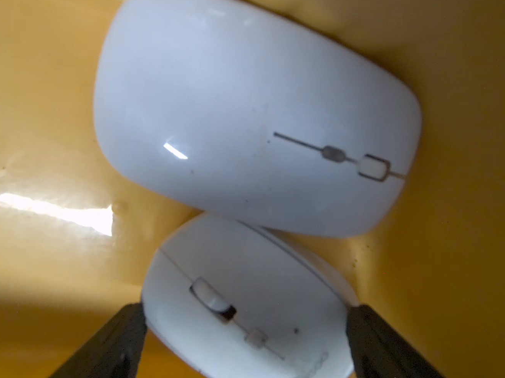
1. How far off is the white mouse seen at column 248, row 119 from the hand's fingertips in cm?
6.8
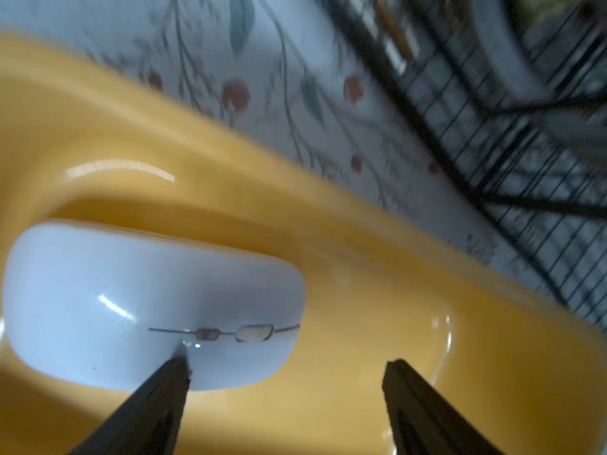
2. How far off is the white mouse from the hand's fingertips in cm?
6.6
